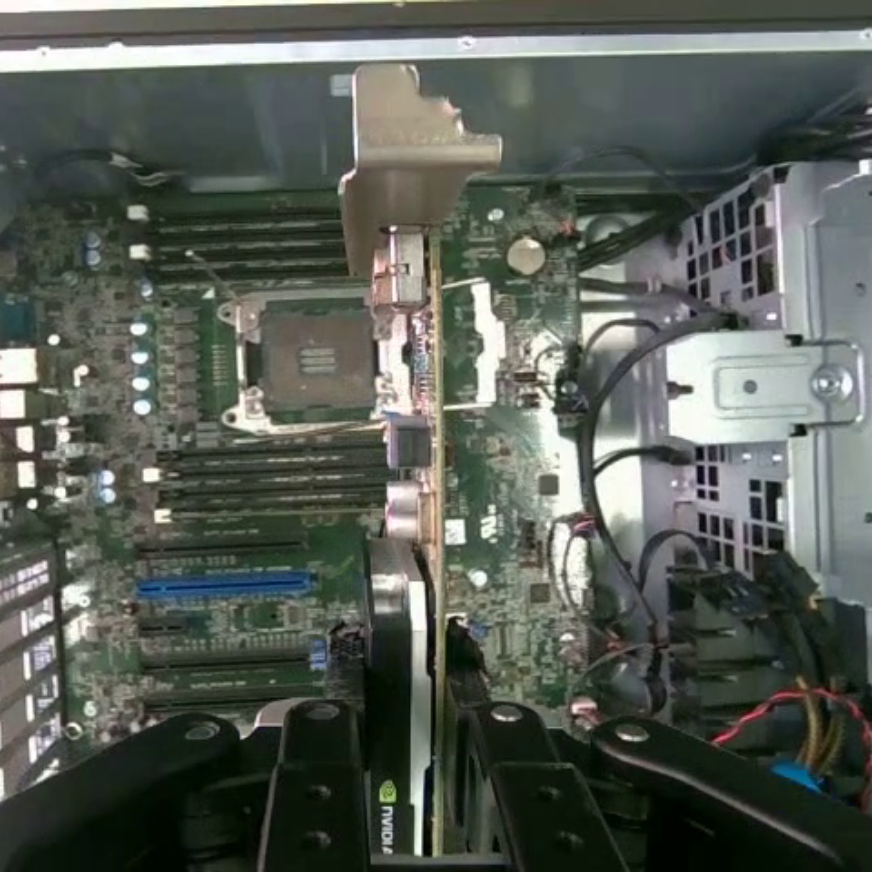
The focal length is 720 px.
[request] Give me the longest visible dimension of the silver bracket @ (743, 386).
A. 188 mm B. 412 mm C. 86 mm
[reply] C. 86 mm
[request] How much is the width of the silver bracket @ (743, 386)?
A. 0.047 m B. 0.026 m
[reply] A. 0.047 m
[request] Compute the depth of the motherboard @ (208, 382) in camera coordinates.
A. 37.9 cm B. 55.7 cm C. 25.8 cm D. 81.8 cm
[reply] A. 37.9 cm
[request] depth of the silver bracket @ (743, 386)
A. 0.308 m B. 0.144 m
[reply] A. 0.308 m
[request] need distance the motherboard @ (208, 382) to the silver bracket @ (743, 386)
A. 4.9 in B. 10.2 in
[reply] B. 10.2 in
